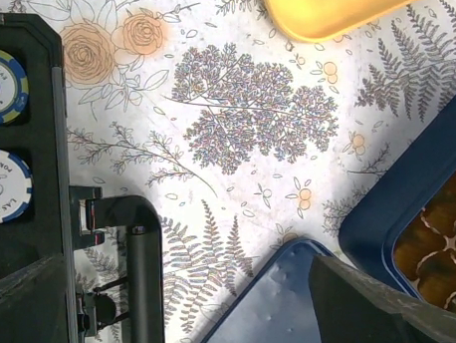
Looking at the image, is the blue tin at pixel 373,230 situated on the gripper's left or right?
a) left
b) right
b
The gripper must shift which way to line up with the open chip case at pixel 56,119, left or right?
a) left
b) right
a
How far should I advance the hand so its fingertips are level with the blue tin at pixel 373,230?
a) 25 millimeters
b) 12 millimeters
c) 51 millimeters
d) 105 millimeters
d
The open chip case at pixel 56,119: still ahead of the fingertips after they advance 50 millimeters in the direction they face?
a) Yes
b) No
a
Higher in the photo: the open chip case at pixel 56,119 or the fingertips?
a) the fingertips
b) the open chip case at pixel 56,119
b
